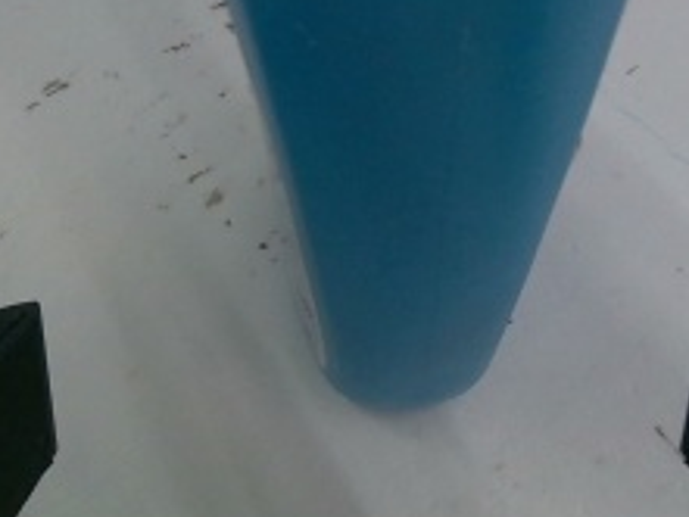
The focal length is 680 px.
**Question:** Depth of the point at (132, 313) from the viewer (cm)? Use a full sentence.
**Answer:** The depth of the point at (132, 313) is 18.7 cm.

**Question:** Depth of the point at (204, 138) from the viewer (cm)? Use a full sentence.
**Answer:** The depth of the point at (204, 138) is 21.3 cm.

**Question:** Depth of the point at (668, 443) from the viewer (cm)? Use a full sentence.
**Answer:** The depth of the point at (668, 443) is 16.6 cm.

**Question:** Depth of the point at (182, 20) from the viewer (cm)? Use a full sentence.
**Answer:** The depth of the point at (182, 20) is 23.7 cm.

